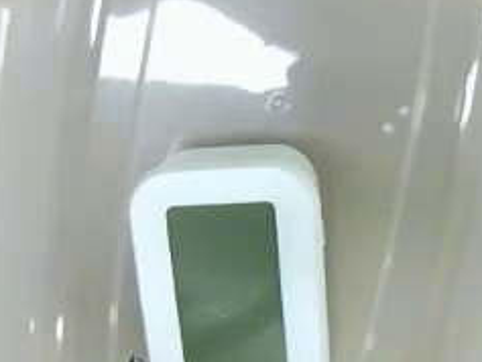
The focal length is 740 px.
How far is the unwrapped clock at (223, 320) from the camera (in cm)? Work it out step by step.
Physical size ≈ 6.5 cm
Edges: (145, 325), (326, 314)
Size in pixels = √((326 − 145)² + (325 − 314)²) = 181 px
Depth = focal length × physical size ÷ size in pixels = 740 × 6.5 ÷ 181 = 26.6 cm
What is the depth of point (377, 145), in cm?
30.4
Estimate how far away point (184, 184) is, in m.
0.250
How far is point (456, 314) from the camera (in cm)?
32.0
